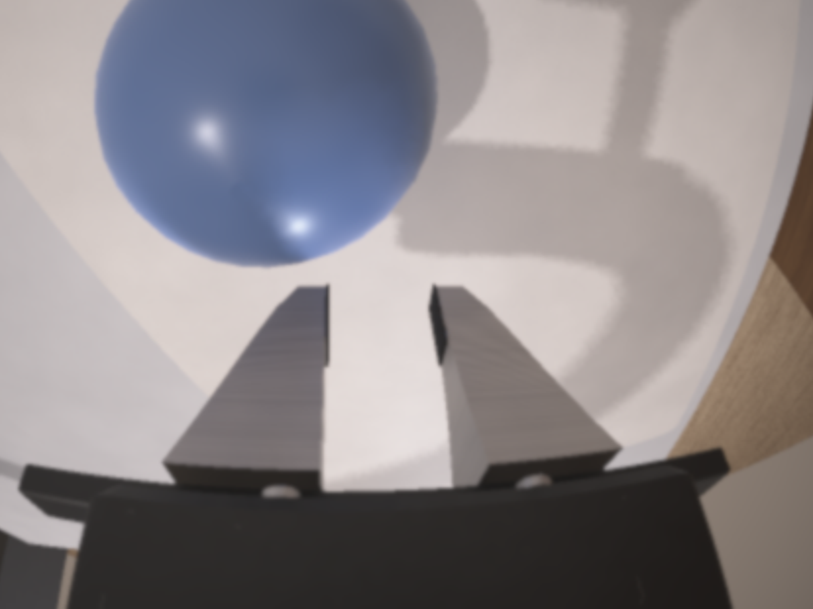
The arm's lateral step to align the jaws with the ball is 2 cm left.
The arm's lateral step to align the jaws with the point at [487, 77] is 3 cm right.
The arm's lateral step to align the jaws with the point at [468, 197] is 3 cm right.
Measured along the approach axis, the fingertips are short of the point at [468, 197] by 5 cm.
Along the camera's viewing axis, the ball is 6 cm out.
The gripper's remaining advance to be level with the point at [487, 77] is 5 cm.
